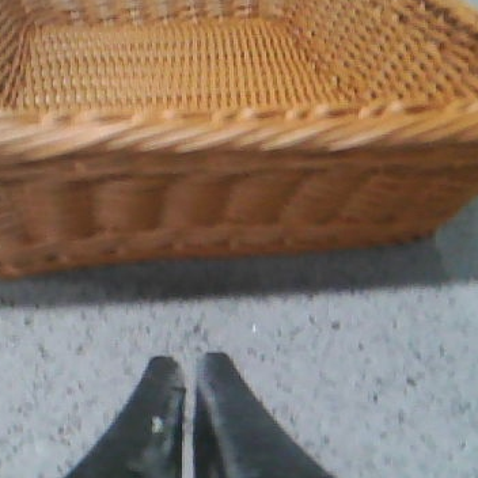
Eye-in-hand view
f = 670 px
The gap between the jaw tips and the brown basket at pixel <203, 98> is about 27.1 cm.
